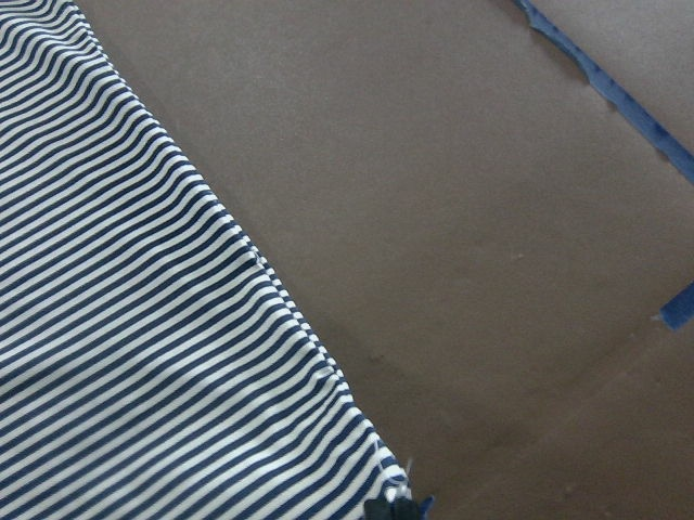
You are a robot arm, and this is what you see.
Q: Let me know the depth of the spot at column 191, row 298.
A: 215 millimeters
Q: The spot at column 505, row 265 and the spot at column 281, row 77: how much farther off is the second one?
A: 34 millimeters
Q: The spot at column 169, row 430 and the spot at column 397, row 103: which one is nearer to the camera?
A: the spot at column 169, row 430
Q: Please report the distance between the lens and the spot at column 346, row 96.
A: 244 millimeters
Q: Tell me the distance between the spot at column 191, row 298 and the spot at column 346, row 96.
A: 120 millimeters
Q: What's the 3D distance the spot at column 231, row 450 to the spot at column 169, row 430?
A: 26 millimeters
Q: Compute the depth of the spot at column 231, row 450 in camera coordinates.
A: 193 millimeters
